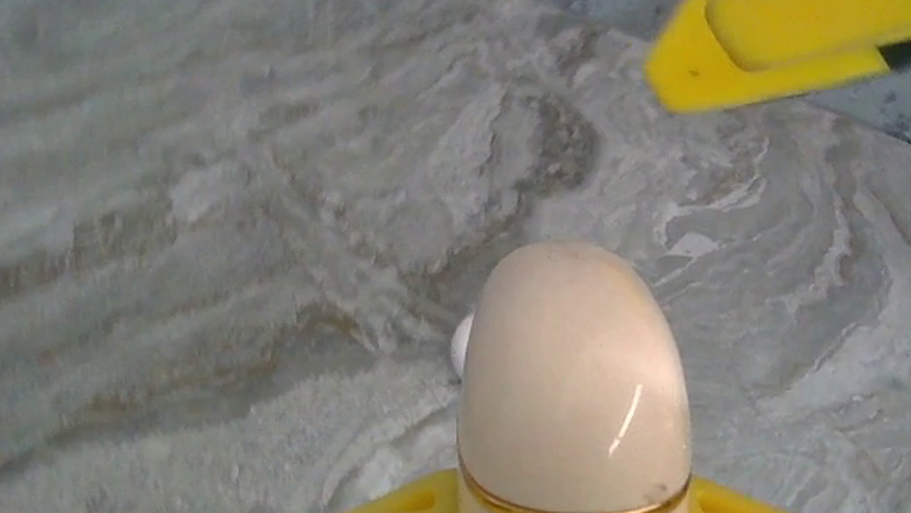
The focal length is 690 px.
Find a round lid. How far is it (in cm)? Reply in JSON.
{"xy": [573, 415], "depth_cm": 5.7}
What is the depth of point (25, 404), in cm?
29.0
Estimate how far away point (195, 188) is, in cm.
39.3
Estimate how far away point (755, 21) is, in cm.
11.8
